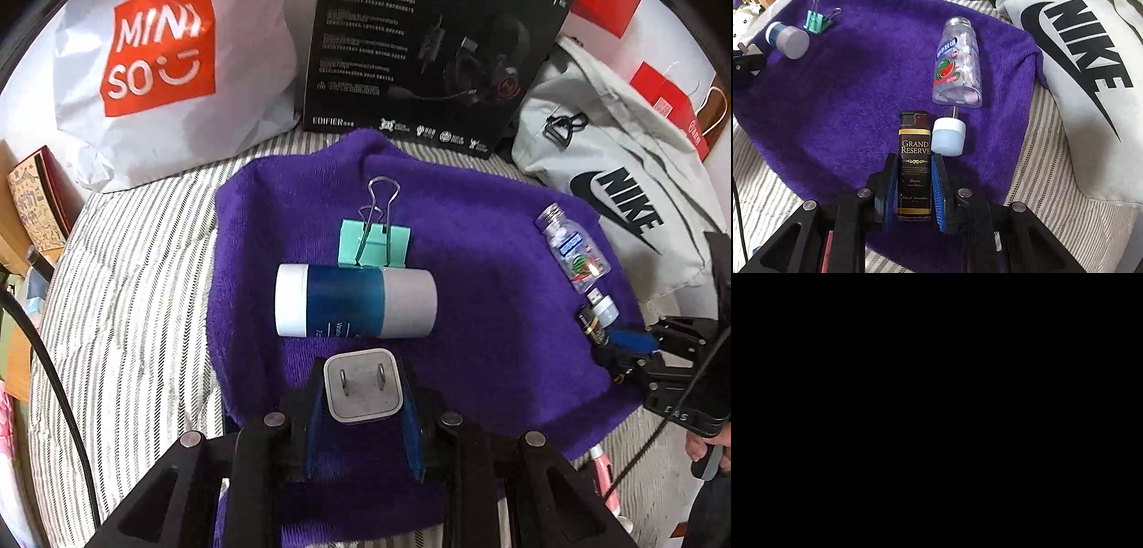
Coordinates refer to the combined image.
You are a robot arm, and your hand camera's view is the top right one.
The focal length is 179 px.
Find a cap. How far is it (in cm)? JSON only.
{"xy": [948, 136], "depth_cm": 11.5}
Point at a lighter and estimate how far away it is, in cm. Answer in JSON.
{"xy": [914, 165], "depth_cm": 11.6}
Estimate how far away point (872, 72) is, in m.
0.160
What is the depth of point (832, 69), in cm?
16.5
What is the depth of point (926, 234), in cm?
10.4
